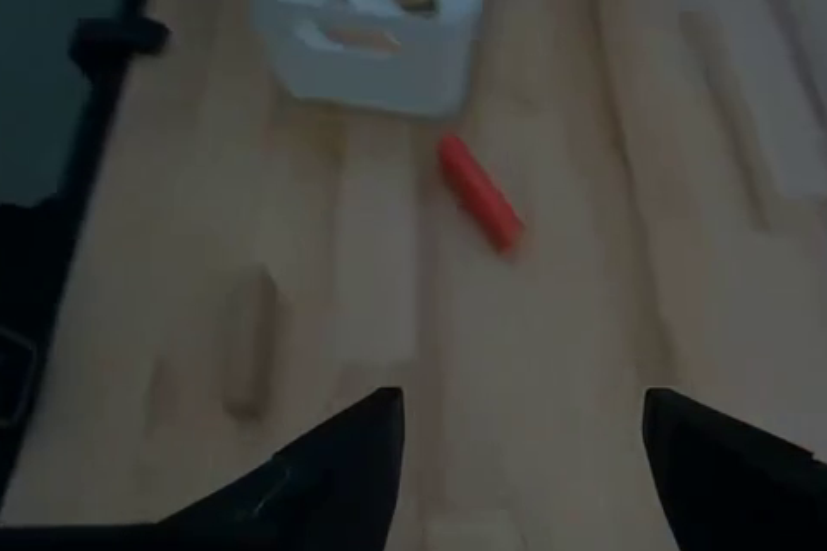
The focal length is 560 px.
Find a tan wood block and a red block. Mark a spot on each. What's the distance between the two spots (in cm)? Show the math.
Tan wood block: at (247, 345), depth ≈ 29.2 cm
Red block: at (483, 190), depth ≈ 32.6 cm
Gap across the image ≈ 15.2 cm
Depth gap = 32.6 - 29.2 = 3.4 cm
Distance = √(gap across the image² + depth gap²) = √(15.2² + 3.4²) = 15.6 cm
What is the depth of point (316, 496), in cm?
6.4
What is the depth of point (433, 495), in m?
0.272
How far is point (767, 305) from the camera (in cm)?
32.4
